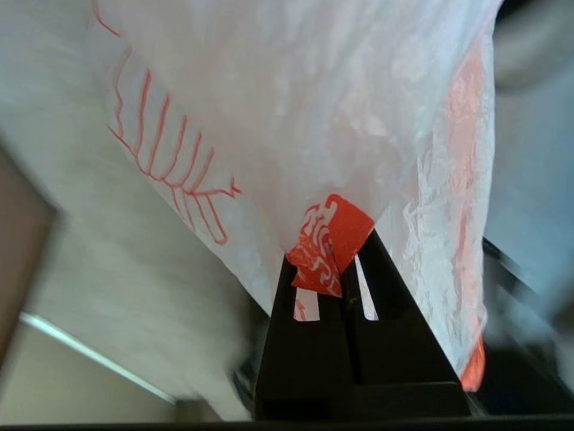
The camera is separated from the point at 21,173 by 0.625 m.
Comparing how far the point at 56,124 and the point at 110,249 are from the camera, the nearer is the point at 56,124.
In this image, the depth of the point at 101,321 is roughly 0.862 m.
